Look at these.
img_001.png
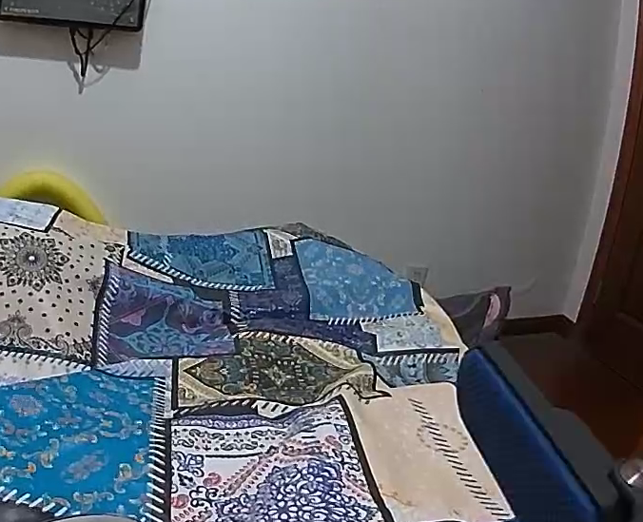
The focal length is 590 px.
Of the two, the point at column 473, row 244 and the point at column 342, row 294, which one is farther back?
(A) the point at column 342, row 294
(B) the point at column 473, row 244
B
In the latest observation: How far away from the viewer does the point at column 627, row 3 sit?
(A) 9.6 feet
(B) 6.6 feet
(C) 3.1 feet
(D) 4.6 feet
B
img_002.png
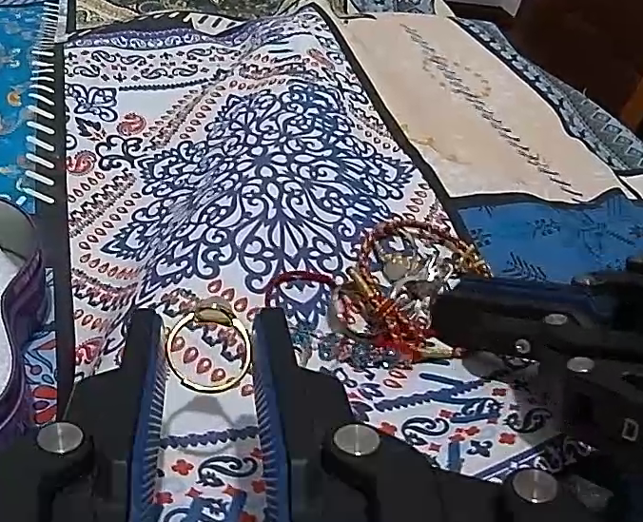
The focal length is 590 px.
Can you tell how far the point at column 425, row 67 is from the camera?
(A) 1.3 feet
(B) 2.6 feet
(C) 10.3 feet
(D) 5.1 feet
A
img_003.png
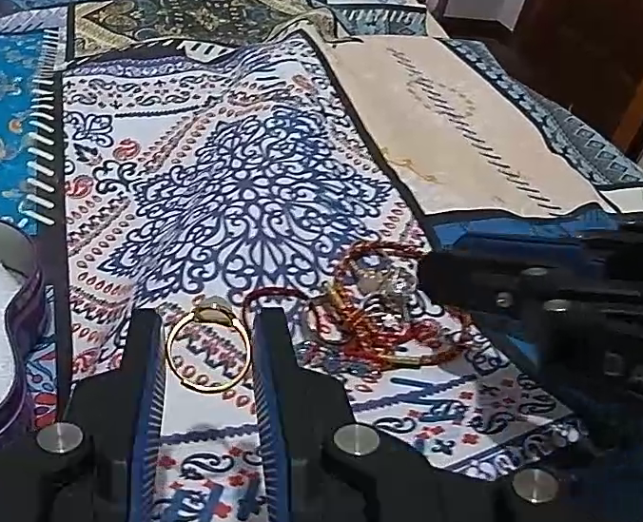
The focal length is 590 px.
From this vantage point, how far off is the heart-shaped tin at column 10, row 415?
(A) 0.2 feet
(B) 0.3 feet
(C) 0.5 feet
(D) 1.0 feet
C
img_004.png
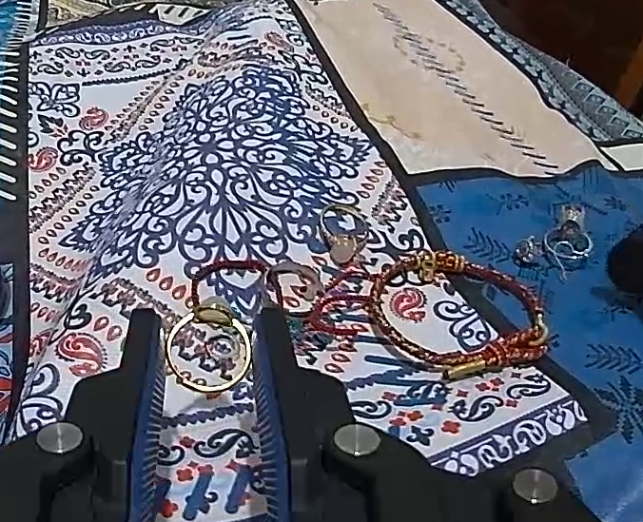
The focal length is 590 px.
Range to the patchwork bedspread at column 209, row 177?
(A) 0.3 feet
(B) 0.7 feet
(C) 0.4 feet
B
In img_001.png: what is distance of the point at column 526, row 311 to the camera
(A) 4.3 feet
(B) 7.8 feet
B
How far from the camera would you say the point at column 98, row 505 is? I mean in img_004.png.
0.2 feet
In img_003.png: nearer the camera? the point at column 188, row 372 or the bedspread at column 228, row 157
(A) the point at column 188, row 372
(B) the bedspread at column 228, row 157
A
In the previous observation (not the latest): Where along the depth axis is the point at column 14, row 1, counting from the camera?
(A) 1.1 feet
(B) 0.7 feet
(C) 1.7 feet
C
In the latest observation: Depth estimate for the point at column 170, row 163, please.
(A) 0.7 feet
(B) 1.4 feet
A
